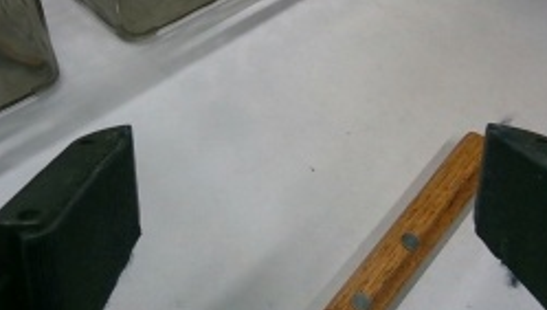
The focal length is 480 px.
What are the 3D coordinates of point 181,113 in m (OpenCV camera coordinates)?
(-0.036, -0.017, 0.186)

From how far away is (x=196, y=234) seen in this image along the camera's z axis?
0.16 metres

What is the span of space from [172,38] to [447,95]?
12.6 centimetres

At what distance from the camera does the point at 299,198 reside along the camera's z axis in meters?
0.17

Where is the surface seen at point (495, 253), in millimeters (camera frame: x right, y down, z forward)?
(44, 19, 96)

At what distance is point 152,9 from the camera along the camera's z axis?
0.20m

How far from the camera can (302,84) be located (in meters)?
0.20

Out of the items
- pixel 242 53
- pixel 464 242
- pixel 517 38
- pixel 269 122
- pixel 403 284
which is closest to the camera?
pixel 403 284

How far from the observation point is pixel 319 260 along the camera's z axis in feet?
0.52

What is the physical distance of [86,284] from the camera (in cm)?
7.4

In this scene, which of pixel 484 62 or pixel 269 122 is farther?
pixel 484 62

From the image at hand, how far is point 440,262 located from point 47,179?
13.0cm

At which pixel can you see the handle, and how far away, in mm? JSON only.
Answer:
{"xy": [405, 240], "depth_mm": 154}

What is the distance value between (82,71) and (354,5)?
138mm

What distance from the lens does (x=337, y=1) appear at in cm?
24.3

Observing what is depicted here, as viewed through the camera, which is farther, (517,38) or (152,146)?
(517,38)

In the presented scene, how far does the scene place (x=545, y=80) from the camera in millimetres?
225

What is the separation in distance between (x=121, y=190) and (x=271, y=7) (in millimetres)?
169
